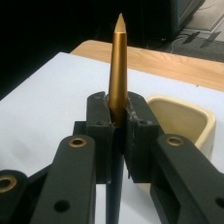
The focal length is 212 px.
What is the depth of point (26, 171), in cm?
36.5
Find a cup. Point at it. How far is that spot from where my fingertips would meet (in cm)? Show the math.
Where the fingertips would meet: at (115, 128), depth ≈ 11.2 cm
Cup: at (185, 120), depth ≈ 24.0 cm
Forward = object depth - fingertip depth = 24.0 - 11.2 = 12.8 cm
Right of the fingertips ≈ 9.1 cm
Down from the fingertips ≈ -0.1 cm
Straight-line distance = √(forward² + right² + down²) = √(12.8² + 9.1² + (-0.1)²) = 15.7 cm
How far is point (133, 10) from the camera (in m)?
1.38
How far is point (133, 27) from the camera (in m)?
1.46
